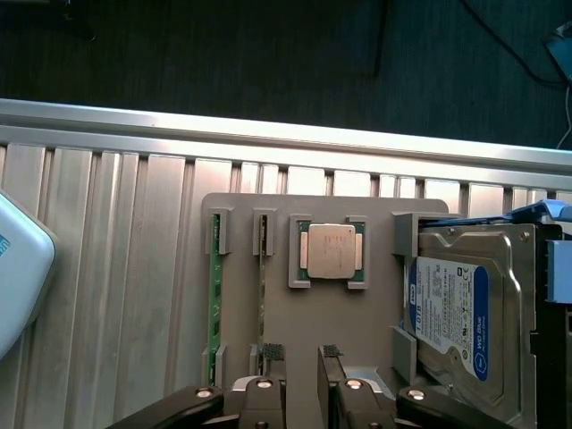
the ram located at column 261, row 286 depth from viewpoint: 275mm
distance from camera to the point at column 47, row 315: 290mm
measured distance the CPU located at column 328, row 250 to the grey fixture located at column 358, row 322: 68mm
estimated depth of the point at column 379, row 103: 1199mm
